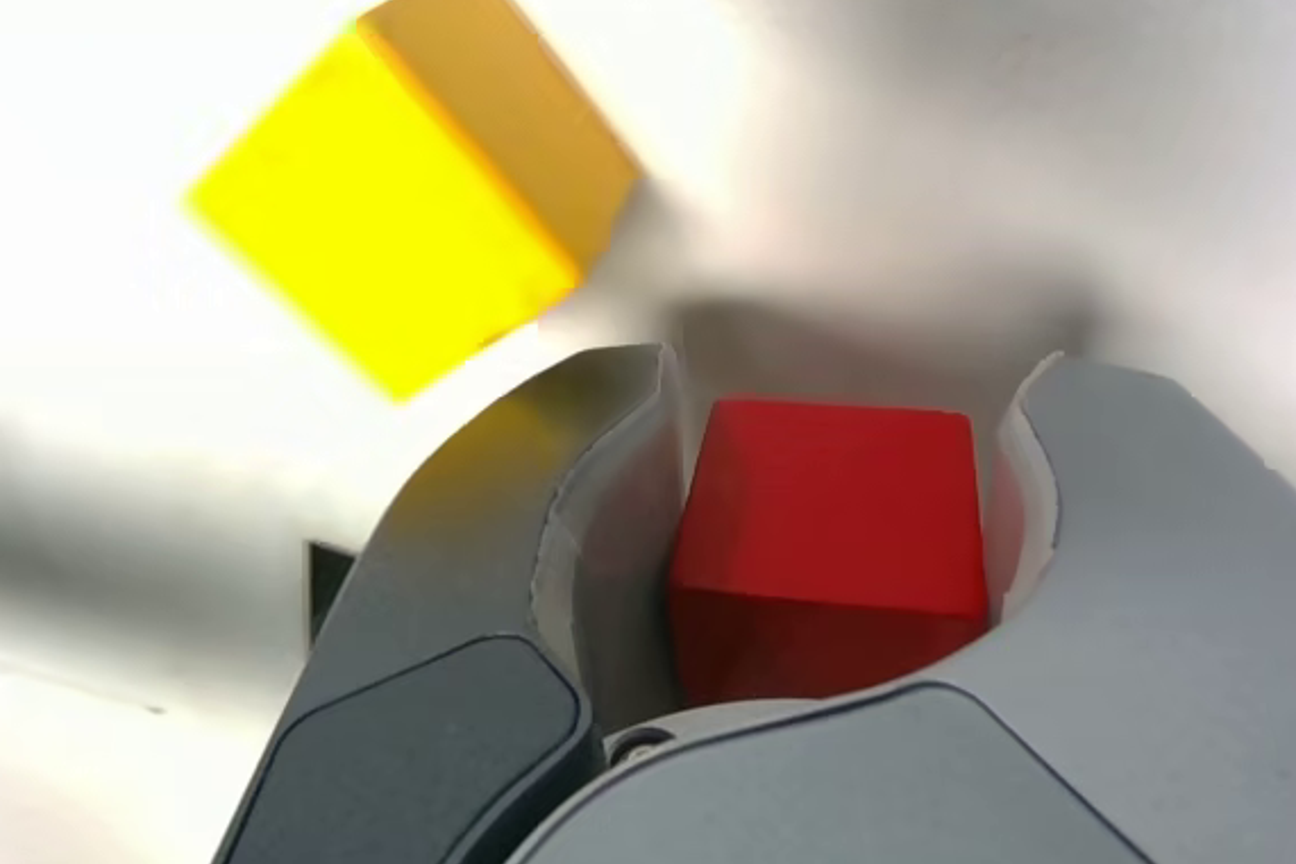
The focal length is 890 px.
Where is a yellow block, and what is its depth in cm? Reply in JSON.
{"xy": [434, 184], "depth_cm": 11.1}
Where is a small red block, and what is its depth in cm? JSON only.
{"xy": [827, 574], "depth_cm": 10.7}
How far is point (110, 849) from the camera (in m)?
0.368
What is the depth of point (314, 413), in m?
0.195
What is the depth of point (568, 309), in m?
0.167
